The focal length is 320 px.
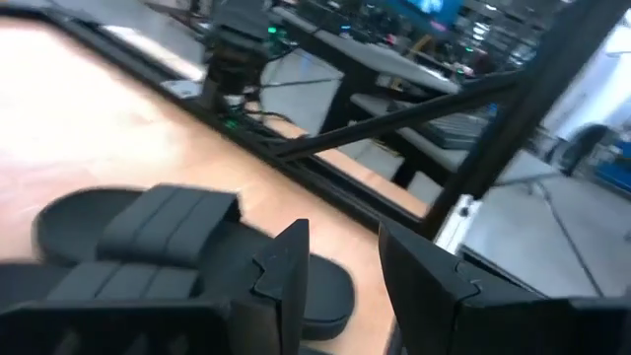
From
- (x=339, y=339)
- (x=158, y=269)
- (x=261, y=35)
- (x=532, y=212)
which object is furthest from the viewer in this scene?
(x=532, y=212)

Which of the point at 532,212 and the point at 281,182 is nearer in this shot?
the point at 281,182

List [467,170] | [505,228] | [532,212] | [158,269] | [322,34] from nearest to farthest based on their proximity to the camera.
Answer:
[158,269], [467,170], [322,34], [505,228], [532,212]

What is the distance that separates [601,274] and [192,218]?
2912mm

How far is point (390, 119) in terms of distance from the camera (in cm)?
36.6

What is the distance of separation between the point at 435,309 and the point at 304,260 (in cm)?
3.5

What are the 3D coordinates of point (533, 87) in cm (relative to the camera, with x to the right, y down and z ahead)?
(21.5, -9.3, 31.5)

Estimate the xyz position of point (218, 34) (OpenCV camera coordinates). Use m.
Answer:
(-0.128, -0.188, 0.407)

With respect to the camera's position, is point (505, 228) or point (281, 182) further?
point (505, 228)

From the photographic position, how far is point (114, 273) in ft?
0.567

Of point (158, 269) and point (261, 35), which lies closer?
point (158, 269)

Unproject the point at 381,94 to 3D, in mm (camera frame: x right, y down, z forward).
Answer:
(156, -214, 792)

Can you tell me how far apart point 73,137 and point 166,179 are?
112 mm

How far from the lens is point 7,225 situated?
9.18 inches

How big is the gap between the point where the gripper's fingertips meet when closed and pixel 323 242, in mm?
254

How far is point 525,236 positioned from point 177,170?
2.631 meters

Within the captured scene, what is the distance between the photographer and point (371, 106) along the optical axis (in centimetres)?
71.3

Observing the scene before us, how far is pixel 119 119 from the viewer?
409 mm

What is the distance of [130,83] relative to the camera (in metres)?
0.507

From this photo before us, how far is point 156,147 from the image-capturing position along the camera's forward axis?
0.386m

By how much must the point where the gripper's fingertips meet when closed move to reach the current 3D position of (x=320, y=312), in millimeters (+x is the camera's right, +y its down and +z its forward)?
(-8, 80, 131)

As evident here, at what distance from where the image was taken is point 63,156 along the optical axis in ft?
1.034

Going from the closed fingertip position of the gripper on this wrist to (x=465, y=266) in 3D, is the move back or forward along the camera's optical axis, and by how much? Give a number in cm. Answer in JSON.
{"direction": "back", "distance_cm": 3.8}

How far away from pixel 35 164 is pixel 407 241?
1.159ft

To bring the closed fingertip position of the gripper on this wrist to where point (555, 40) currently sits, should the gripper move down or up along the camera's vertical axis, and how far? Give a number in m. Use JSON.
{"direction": "up", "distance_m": 0.152}

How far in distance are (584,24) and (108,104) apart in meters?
0.549

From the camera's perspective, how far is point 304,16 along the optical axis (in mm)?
879
